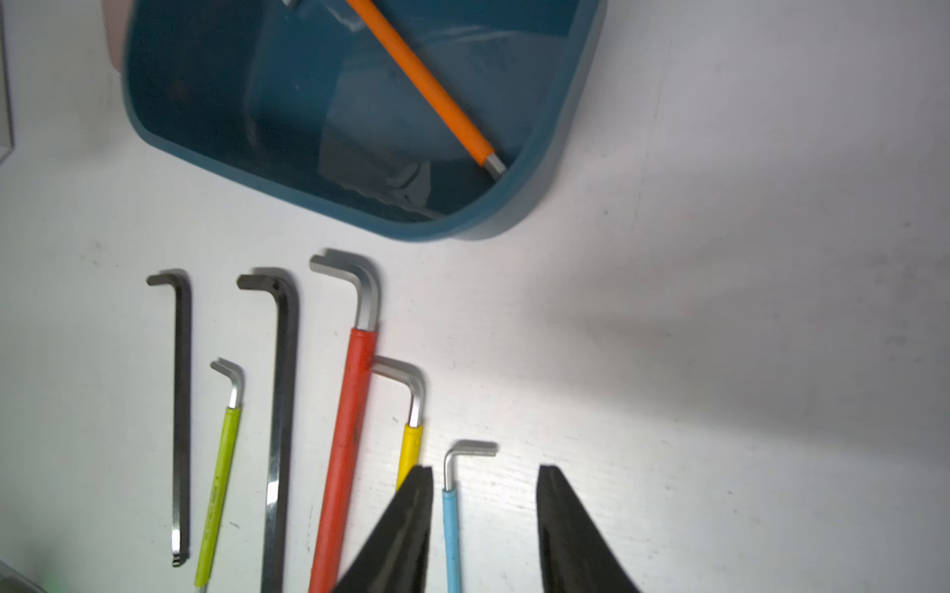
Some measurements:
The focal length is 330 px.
The distance separating the blue key near (451, 518) from the fingertips is 10 centimetres.
In this image, the orange key near (428, 86) sits on the gripper's left.
Lining my fingers up with the yellow key near (410, 448) takes a sideways move of 4 centimetres left.
